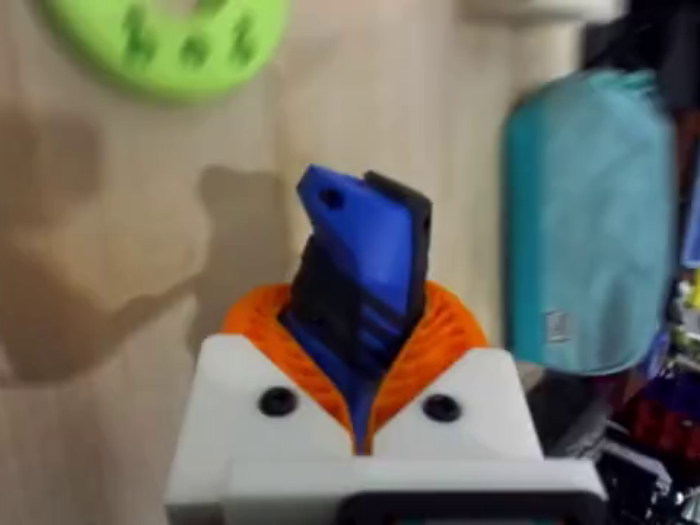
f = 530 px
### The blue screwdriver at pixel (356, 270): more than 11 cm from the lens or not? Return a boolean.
true

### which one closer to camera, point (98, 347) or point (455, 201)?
point (98, 347)

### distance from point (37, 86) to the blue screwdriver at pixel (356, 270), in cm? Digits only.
11.3

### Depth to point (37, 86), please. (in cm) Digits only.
16.1

